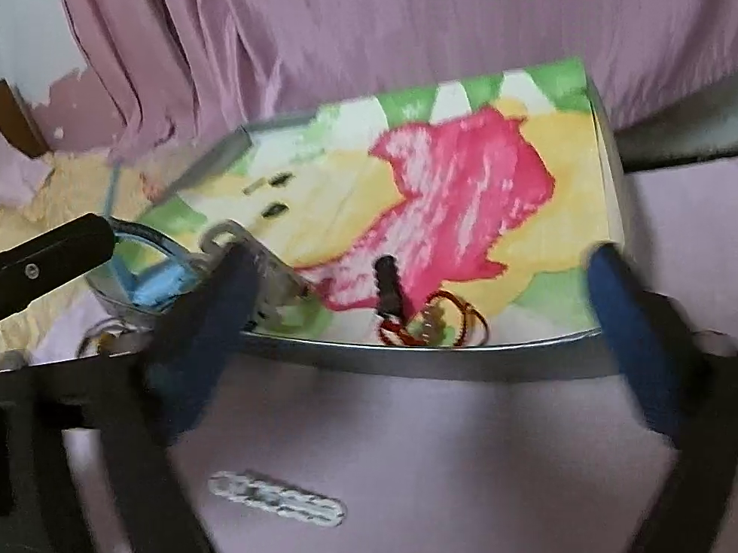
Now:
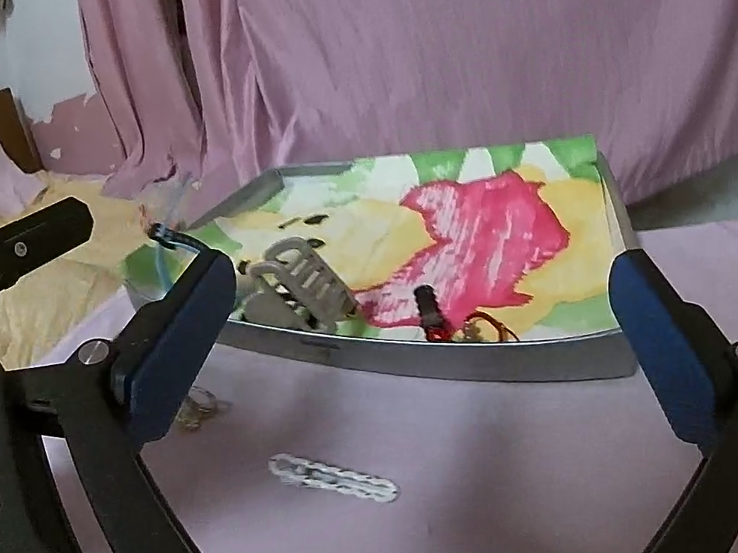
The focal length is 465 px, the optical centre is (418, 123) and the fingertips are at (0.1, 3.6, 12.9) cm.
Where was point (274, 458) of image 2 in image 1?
[215, 476]
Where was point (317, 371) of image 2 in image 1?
[267, 368]
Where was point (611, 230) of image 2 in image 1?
[604, 177]
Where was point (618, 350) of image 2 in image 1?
[598, 351]
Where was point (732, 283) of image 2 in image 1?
out of view
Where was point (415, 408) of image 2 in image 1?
[368, 413]
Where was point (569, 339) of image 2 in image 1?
[539, 343]
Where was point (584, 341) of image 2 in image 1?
[558, 345]
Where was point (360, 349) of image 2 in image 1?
[302, 350]
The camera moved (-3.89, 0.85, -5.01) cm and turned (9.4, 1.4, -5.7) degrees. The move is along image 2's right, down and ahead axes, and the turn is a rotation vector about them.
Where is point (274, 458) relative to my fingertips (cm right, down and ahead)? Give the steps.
Match in image 1: (215, 476)
Lens distortion: too large to triangulate
Depth ≈ 17.5 cm
Right of the camera ≈ -7.0 cm
Down from the camera ≈ 16.4 cm
Offset = (right, down, depth) - fingertips = (-7.0, 16.4, 17.5) - (0.1, 3.6, 12.9) = (-7.1, 12.8, 4.6) cm
Between the fingers? no
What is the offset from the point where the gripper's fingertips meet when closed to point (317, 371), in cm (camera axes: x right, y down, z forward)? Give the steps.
Match in image 1: (267, 368)
Lens distortion: too large to triangulate
Depth ≈ 23.5 cm
Right of the camera ≈ -5.8 cm
Down from the camera ≈ 14.2 cm
Offset = (right, down, depth) - fingertips = (-5.8, 14.2, 23.5) - (0.1, 3.6, 12.9) = (-5.9, 10.6, 10.6) cm
Between the fingers? no
